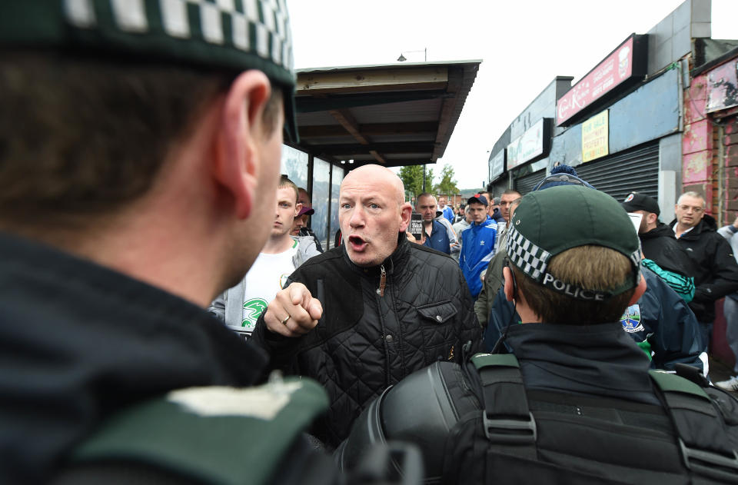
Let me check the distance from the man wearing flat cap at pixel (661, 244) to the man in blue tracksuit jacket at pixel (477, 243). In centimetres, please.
Roughly 133.7 centimetres in a straight line.
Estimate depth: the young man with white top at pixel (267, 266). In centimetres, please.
208.6 centimetres or so.
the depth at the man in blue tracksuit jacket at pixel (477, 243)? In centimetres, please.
It's roughly 369.3 centimetres from the lens.
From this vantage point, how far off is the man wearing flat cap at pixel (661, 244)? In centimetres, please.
Maybe 252.8 centimetres.
